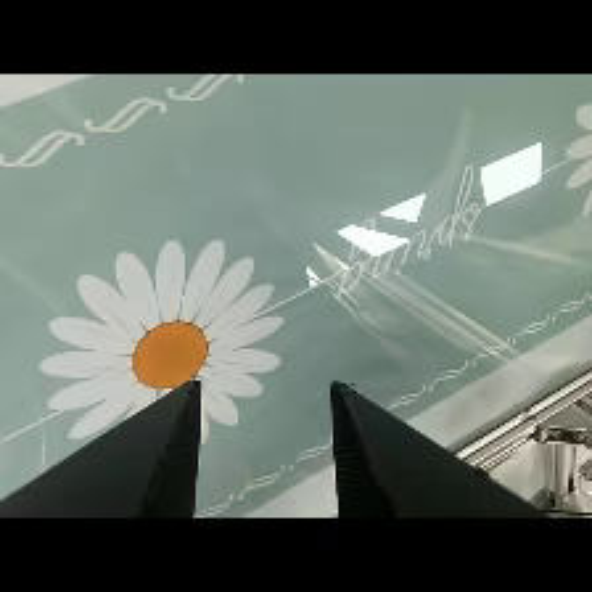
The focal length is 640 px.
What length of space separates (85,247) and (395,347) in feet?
0.65

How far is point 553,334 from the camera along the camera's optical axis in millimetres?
451

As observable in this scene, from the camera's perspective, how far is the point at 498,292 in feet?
1.32

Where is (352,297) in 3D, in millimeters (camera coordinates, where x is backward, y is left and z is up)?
(-350, -43, 5)

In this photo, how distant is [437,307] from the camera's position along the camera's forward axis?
38.5 cm

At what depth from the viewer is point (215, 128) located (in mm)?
273

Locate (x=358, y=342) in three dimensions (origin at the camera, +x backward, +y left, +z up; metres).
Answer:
(-0.367, -0.048, -0.021)

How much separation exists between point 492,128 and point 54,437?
0.28 meters

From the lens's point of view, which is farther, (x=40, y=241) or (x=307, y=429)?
(x=307, y=429)

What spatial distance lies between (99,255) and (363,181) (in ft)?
0.44

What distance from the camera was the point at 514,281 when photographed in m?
0.41

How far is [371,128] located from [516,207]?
0.12 metres

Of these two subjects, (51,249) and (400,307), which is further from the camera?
(400,307)

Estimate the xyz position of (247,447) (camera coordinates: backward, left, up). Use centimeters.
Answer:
(-36.3, 1.6, -8.1)

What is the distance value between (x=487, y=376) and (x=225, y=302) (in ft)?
0.71

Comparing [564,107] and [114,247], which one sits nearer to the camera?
[114,247]

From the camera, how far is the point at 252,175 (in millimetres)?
290

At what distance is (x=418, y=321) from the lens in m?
0.38

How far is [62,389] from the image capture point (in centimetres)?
29.3

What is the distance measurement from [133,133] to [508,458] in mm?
379

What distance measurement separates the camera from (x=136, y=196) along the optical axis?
0.885 ft
